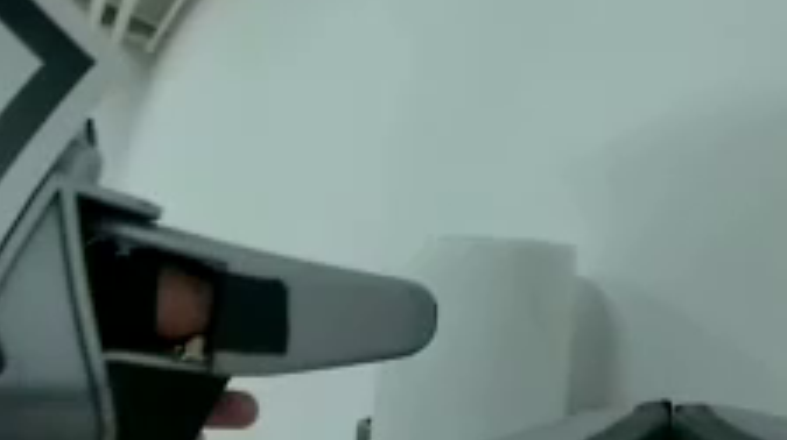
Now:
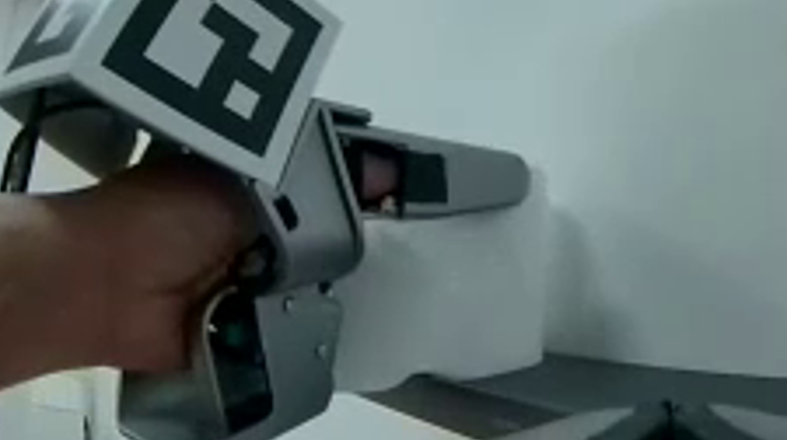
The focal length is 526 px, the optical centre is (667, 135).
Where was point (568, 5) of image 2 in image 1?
[591, 74]
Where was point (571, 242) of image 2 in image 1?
[592, 317]
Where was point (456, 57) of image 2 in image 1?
[473, 118]
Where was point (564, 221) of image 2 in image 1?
[585, 295]
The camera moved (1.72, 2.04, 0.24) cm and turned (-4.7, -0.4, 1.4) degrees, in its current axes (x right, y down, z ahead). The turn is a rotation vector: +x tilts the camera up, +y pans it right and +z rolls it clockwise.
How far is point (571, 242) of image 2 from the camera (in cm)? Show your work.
In image 1: (592, 317)
Lens distortion: small
Corrected for the turn = (592, 317) rotated by (4.7, 0.4, -1.4) degrees = (601, 271)
Shift in x = 601 - 571 = 30 px
Pixels from centre = 601 - 667 = -66 px
Depth = (focal length * move right - pixels from centre * move ahead) / shift = (526 * 1.72 - (-66) * 0.24) / 30 = (904.72 - (-15.84)) / 30 = 920.56 / 30 = 30.7 cm
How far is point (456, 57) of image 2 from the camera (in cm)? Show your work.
In image 1: (473, 118)
Lens distortion: too large to triangulate
Depth by eye ≈ 43.0 cm
